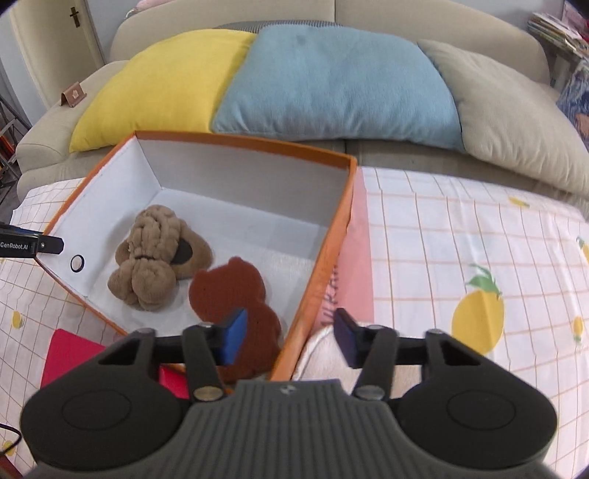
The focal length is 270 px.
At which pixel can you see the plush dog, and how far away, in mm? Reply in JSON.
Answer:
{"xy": [158, 258], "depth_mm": 276}

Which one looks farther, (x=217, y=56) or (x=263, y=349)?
(x=217, y=56)

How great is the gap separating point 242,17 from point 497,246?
103.6cm

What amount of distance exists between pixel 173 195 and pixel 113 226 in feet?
0.324

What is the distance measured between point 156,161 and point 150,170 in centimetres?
2.4

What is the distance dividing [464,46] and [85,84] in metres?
1.387

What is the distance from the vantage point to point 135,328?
26.8 cm

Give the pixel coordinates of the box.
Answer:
[324,254]

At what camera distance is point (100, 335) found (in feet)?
0.867

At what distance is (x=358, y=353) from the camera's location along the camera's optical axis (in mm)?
92

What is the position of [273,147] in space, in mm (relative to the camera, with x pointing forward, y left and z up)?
(257, 17, 98)

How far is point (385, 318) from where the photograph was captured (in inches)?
10.43

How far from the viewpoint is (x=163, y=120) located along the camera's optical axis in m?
0.394

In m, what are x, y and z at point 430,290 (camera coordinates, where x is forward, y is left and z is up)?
(0.277, -0.156, -0.046)

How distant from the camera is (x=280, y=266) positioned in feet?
0.986

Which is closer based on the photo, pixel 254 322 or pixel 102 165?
pixel 254 322

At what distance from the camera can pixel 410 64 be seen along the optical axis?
15.16 inches

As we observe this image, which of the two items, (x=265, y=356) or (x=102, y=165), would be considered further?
(x=102, y=165)

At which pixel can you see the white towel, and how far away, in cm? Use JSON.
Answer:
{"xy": [324, 354], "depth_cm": 23.2}

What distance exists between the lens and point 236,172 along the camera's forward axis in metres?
0.299
